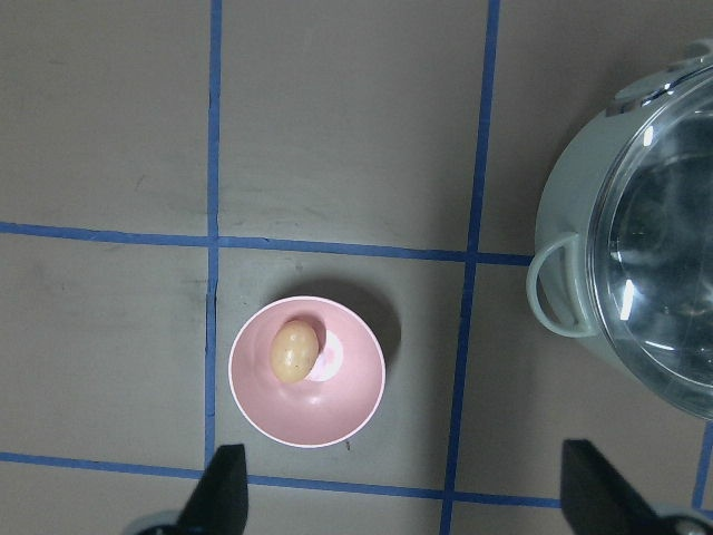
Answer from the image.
Question: are my fingertips left of the bowl at 333,411?
Answer: nope

Question: Which way along the left-right axis of the frame is the hand from the egg at 293,350?
Answer: right

